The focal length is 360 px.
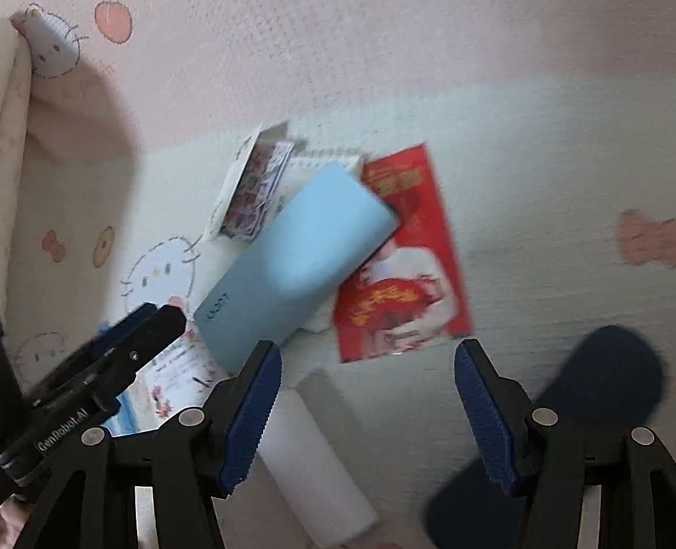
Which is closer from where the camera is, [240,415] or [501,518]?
[240,415]

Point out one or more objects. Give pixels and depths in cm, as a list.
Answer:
- white roll [318, 459]: 18.1 cm
- red packet [402, 261]: 21.8 cm
- dark blue case [613, 376]: 12.5 cm

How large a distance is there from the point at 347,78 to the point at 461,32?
0.331ft

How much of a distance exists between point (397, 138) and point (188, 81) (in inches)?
9.26

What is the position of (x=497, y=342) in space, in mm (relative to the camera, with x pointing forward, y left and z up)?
(179, -87, -38)

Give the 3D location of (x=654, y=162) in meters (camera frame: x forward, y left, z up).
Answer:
(0.150, -0.199, 0.068)

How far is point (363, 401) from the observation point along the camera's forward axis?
20.5cm

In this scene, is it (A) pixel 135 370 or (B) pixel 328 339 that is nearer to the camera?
(A) pixel 135 370

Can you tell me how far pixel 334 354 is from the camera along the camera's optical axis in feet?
0.73

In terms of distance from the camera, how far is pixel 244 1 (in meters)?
0.23

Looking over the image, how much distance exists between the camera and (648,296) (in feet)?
0.46

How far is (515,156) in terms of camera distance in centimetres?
19.9

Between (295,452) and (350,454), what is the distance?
3.6cm

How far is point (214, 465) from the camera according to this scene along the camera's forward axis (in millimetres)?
69

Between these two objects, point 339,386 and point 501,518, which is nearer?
point 501,518

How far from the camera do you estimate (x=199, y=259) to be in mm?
298

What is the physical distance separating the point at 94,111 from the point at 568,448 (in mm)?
559

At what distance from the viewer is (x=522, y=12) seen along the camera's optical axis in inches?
7.18
